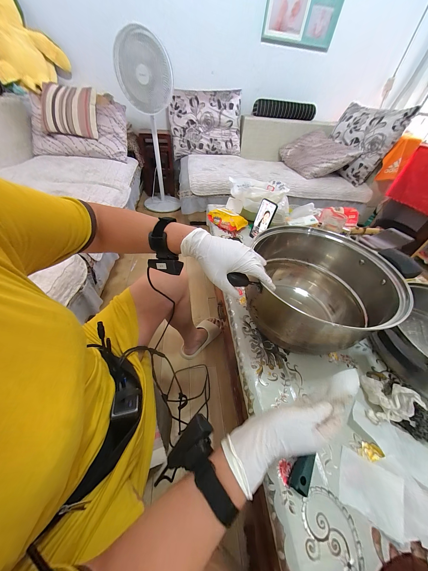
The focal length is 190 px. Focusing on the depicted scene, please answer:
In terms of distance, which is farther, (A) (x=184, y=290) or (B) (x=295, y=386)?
(A) (x=184, y=290)

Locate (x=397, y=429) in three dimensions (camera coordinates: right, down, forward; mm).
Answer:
(345, 270, 350)

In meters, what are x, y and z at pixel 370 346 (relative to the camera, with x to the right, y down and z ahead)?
(0.397, 0.154, 0.472)

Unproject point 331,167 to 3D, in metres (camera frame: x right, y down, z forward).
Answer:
(0.973, -0.973, 1.540)

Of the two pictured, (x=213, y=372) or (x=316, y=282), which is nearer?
(x=316, y=282)

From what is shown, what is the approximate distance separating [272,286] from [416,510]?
389mm

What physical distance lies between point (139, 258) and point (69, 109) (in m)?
1.152

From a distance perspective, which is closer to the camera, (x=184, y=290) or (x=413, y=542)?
(x=413, y=542)

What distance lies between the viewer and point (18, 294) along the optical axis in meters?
0.209

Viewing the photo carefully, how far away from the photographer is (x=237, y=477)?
0.225 m

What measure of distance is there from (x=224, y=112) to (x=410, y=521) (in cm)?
225.6

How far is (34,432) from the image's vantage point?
0.177 meters

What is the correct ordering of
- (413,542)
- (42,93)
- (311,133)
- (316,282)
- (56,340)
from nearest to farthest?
1. (56,340)
2. (413,542)
3. (316,282)
4. (42,93)
5. (311,133)

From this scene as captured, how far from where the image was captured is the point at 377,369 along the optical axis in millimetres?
435

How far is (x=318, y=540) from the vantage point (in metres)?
0.257

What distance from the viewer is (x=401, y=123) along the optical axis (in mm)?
1336

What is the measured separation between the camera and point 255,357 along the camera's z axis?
43.3 cm

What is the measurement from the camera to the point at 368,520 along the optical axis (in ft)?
0.899

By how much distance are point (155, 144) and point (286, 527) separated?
82.31 inches

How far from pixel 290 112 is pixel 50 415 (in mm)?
2588

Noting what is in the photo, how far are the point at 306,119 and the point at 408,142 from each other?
88.9 centimetres

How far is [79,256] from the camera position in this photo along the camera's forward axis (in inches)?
28.33

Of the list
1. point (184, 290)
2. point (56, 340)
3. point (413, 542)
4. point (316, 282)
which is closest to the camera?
point (56, 340)
